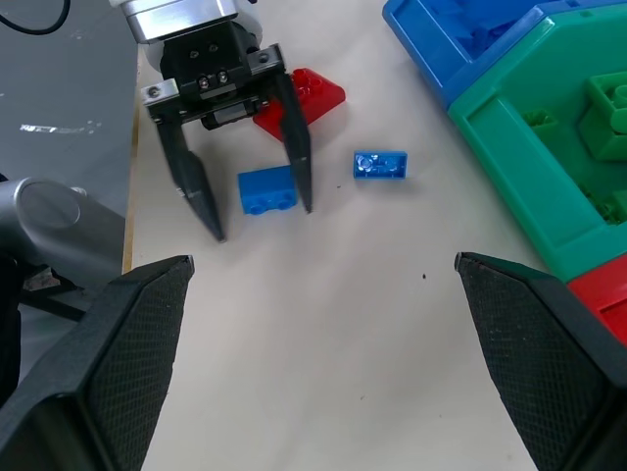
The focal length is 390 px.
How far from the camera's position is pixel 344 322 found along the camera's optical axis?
0.191 metres

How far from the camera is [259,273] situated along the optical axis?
206 millimetres

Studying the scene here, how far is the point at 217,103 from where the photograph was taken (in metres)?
0.215

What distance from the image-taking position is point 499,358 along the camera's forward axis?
0.271ft

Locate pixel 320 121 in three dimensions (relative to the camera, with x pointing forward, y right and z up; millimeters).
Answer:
(264, 8, 78)

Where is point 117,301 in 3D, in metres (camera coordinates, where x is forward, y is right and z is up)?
(0.069, -0.034, -0.012)

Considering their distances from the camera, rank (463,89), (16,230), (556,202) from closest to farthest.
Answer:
(556,202) < (463,89) < (16,230)

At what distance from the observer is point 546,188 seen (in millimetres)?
181

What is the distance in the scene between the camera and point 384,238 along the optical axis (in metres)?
0.214

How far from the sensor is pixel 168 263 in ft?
0.293

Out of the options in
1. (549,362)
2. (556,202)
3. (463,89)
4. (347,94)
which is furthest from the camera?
(347,94)

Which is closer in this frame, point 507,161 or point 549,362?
point 549,362

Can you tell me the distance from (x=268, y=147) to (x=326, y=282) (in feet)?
0.334

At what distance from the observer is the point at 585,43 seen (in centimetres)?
19.8

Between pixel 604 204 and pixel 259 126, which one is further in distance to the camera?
pixel 259 126

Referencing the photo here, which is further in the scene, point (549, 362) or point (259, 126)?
point (259, 126)

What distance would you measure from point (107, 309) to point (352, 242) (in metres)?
0.158

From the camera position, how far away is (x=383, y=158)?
23.0cm

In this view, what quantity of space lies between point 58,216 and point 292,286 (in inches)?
11.73

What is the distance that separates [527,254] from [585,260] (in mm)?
39

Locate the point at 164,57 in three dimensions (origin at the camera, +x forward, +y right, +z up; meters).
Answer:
(0.196, -0.074, 0.091)

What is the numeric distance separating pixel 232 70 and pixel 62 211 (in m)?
0.288

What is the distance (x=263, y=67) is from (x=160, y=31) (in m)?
0.059
